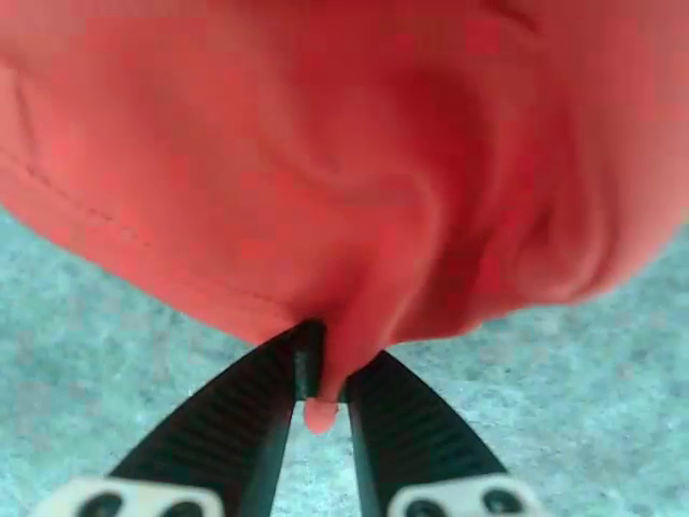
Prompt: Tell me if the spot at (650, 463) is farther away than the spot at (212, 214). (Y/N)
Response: Y

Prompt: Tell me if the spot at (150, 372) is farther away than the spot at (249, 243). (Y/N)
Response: Y

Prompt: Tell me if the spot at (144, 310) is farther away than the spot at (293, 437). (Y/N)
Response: N

